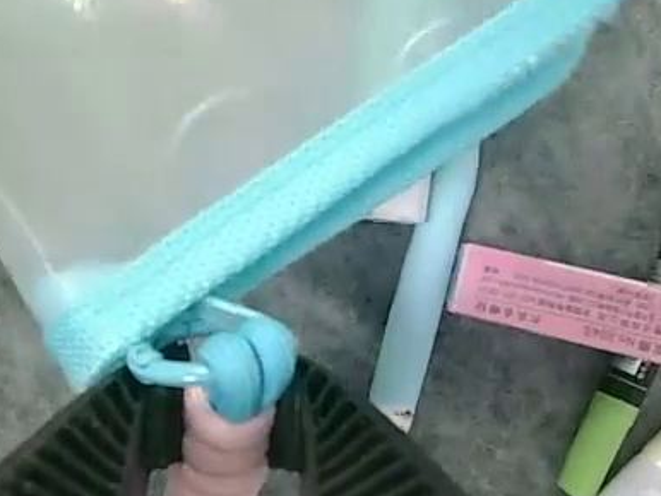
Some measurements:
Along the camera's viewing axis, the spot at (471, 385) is 186 millimetres out.
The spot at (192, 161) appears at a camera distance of 162 millimetres.
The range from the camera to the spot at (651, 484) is 183 millimetres.
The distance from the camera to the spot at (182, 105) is 163 millimetres.
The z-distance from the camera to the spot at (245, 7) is 165 millimetres.
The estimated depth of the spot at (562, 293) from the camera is 172 millimetres.
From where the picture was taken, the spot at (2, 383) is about 165 millimetres away.
